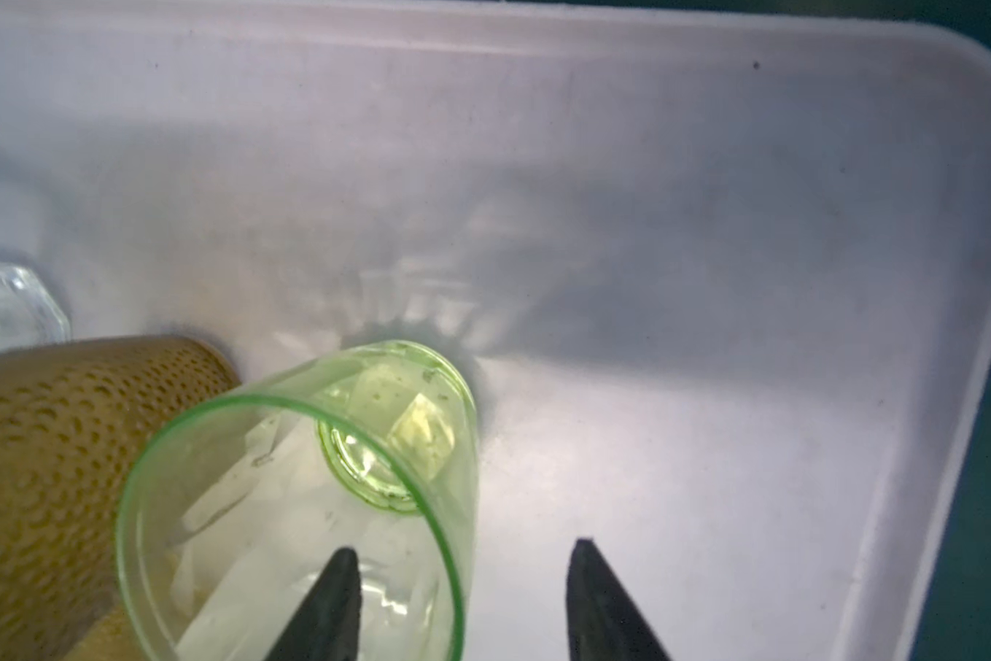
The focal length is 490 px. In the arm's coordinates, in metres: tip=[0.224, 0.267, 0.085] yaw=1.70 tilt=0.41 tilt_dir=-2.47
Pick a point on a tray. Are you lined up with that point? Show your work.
Tray: at (733, 268)
Where the gripper would land: (445, 572)
Offset right in the picture ~ 0.069 m
Offset up in the picture ~ 0.051 m
Picture right, in the arm's axes = (cos(yaw), sin(yaw)) = (cos(1.70), sin(1.70)) = (-0.129, 0.992)
Picture up, in the arm's axes = (-sin(yaw), cos(yaw)) = (-0.992, -0.129)
Move = offset right * picture right + offset up * picture up = 0.069 * (-0.129, 0.992) + 0.051 * (-0.992, -0.129) = (-0.059, 0.062) m
New position = tip + move = (0.224, 0.267) + (-0.059, 0.062) = (0.165, 0.329) m
Length of the move = sqrt((-0.059)**2 + 0.062**2) = 0.086 m
Lined up (within 0.02 m)? 0.086 >= 0.02, so no
